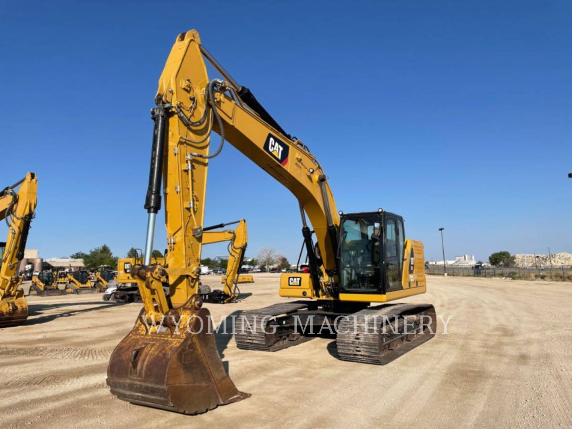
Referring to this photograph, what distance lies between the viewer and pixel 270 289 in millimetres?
30672

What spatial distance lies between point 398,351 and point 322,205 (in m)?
3.45

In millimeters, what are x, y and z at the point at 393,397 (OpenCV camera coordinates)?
(1484, 2517, 5891)

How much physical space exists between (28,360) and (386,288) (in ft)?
23.4

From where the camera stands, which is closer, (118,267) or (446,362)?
(446,362)

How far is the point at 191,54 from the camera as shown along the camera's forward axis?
6.10 meters

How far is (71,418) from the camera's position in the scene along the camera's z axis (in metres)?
5.02

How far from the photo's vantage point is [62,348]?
942 centimetres

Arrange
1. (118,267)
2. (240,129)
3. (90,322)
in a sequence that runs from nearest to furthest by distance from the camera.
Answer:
(240,129) < (90,322) < (118,267)

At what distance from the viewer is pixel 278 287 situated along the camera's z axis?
33.2 meters

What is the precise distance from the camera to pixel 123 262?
23.3 meters

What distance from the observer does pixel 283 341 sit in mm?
9641

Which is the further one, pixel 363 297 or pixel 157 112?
pixel 363 297

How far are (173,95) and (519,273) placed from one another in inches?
2012

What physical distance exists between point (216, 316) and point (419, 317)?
7.17m

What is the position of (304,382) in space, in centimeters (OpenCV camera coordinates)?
(28, 261, 663)

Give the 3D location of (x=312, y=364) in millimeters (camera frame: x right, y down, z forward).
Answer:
(482, 2771, 7930)

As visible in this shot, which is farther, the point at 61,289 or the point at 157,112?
the point at 61,289

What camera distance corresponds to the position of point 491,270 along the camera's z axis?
62.4m

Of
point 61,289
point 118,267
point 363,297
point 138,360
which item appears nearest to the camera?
point 138,360

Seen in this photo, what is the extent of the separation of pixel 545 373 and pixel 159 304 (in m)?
6.34

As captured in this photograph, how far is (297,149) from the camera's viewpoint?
8773 mm

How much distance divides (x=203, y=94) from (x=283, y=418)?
449 centimetres
